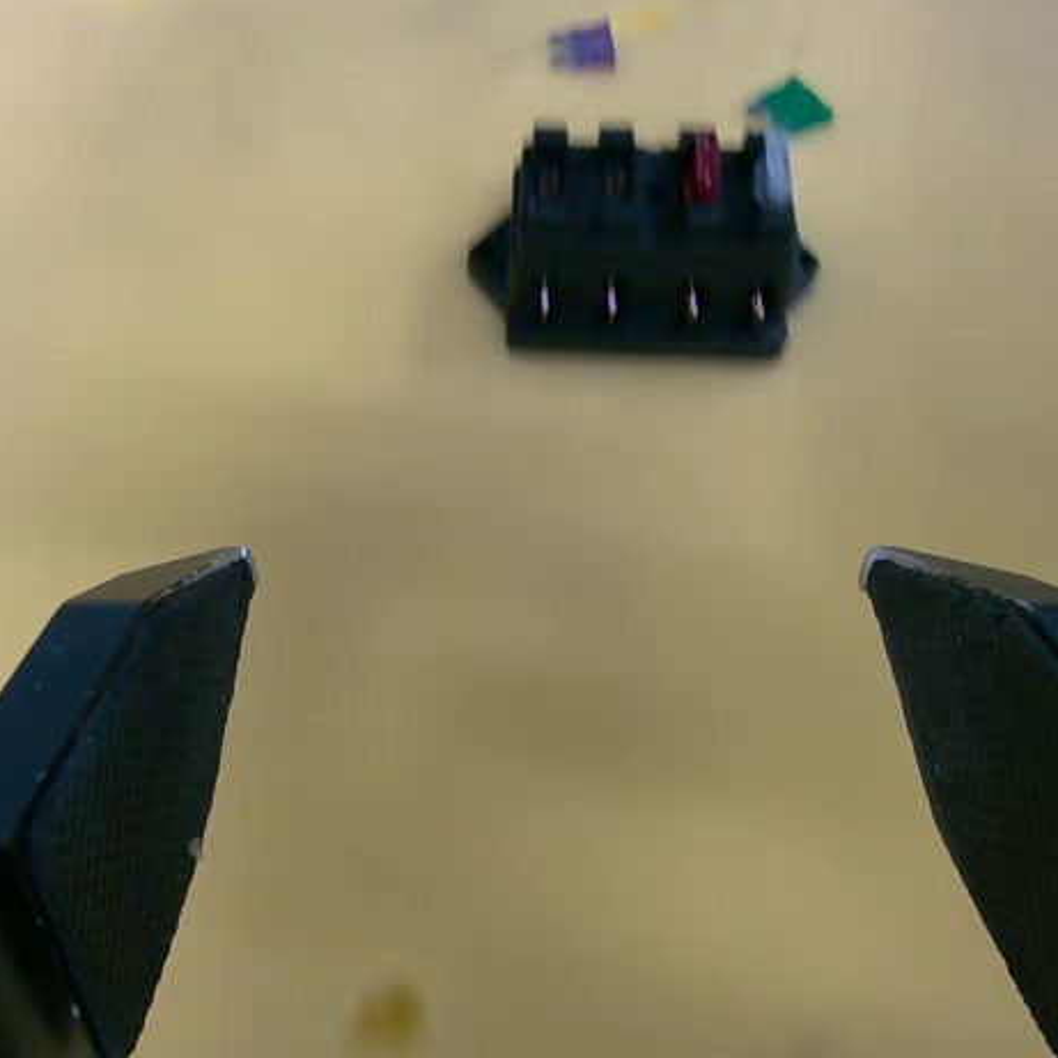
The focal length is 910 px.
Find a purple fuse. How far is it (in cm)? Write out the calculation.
Position in the image: (581, 47)
Edges: (549, 44), (613, 44)
Size in the image = 613 - 549 = 64 px
Physical size ≈ 1.9 cm
Distance = focal length × physical size / size in the image = 910 × 1.9 / 64 = 27.0 cm
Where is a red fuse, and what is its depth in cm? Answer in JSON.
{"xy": [705, 175], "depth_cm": 18.7}
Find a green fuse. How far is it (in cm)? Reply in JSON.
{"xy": [790, 104], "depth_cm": 24.5}
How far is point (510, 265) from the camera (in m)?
0.199
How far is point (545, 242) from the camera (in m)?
0.189
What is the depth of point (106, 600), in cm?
7.6
